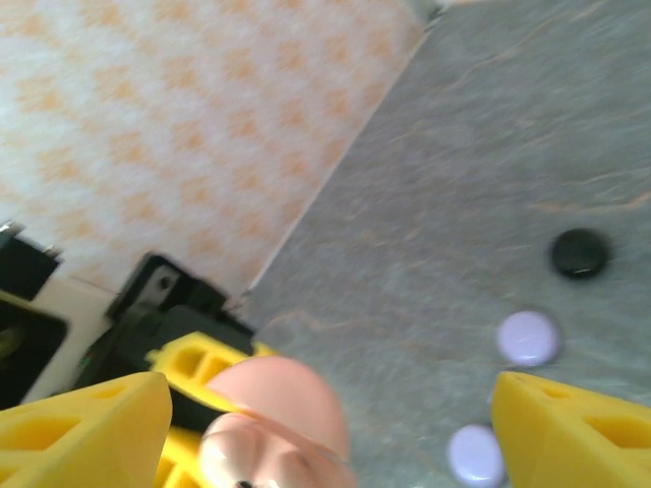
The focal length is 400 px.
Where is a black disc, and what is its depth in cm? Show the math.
Position in the image: (580, 251)
Edges: (580, 229), (580, 279)
Size in the image = 279 - 229 = 50 px
True size ≈ 4.6 cm
Distance from the camera = focal length × true size / size in the image = 400 × 4.6 / 50 = 36.8 cm
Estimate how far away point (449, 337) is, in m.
0.418
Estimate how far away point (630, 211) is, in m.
0.356
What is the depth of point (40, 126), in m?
0.547
